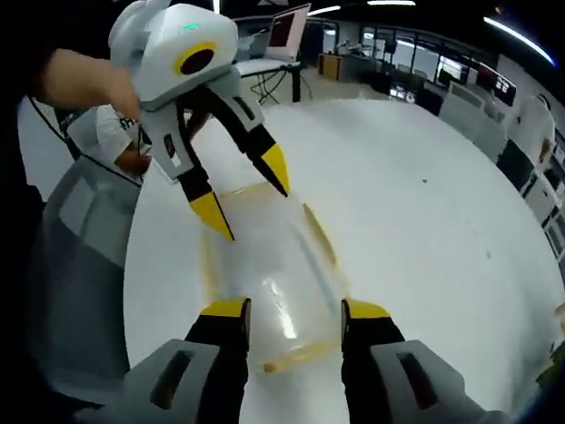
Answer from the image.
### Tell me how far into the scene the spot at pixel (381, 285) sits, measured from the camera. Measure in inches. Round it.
approximately 8 inches

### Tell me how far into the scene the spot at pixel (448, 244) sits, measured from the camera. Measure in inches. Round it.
approximately 9 inches

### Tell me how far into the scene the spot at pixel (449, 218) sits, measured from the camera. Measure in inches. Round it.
approximately 10 inches

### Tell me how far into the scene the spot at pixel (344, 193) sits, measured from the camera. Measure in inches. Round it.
approximately 12 inches

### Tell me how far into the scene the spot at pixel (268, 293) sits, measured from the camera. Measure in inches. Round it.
approximately 8 inches

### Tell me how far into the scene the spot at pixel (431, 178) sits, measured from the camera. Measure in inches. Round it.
approximately 13 inches

